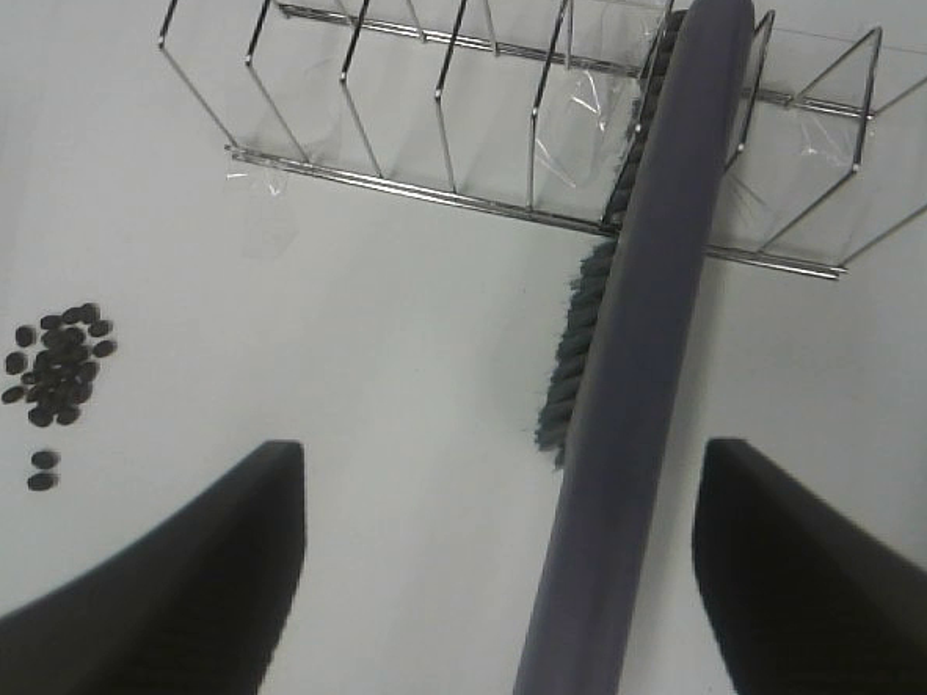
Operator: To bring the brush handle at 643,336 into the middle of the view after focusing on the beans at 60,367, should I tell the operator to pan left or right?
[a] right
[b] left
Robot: [a] right
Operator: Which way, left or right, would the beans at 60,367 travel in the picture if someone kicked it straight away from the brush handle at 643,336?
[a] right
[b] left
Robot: [b] left
